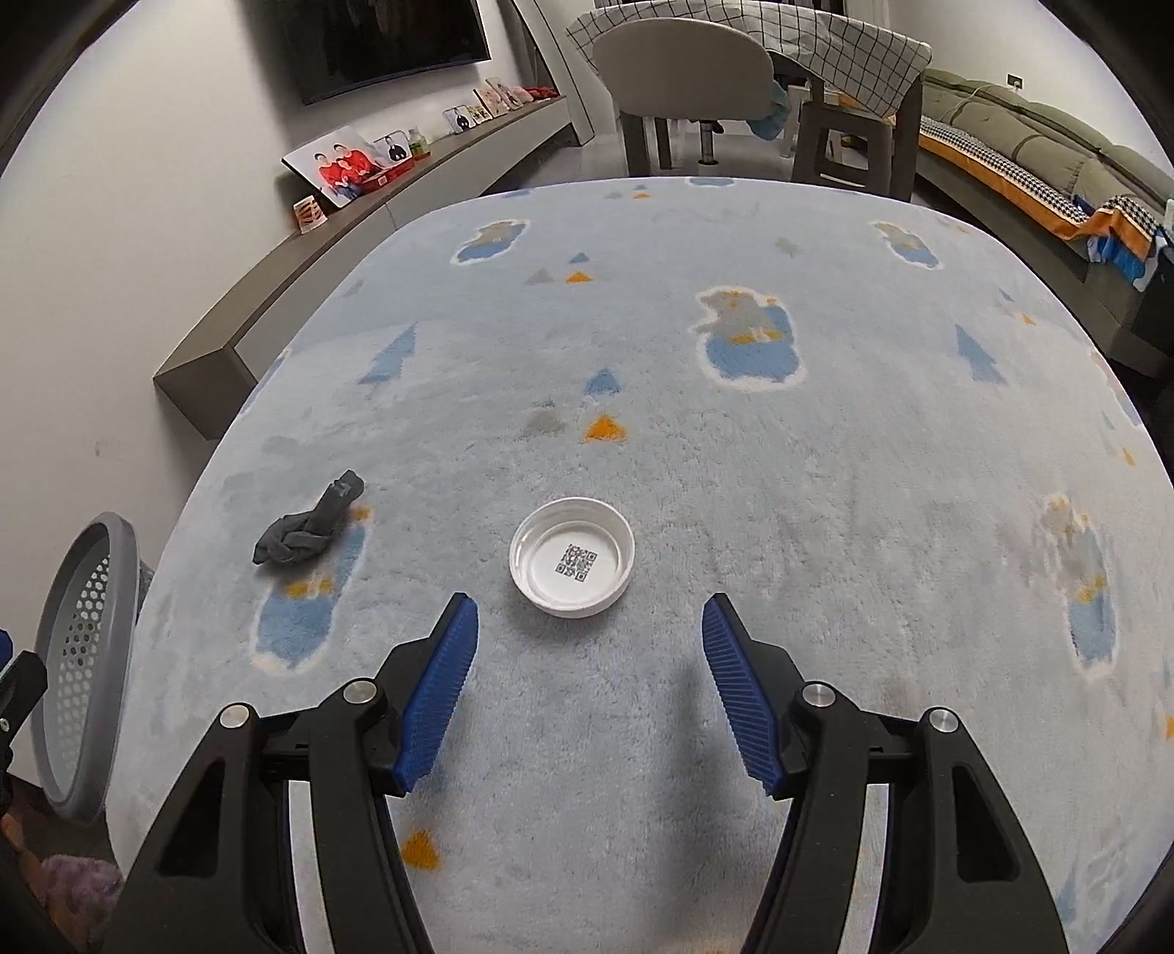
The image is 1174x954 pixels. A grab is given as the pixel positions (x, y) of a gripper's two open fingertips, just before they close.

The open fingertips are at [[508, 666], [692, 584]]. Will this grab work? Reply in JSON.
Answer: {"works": false, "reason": "slips"}

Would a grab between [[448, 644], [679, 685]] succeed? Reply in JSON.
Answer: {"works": false, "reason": "misses"}

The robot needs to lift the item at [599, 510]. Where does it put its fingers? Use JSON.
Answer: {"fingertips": [[488, 597], [661, 527]]}

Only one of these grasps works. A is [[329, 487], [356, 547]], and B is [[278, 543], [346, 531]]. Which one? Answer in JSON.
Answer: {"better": "A", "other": "finger_hits_object"}

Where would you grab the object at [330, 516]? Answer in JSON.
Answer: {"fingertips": [[304, 506], [318, 575]]}

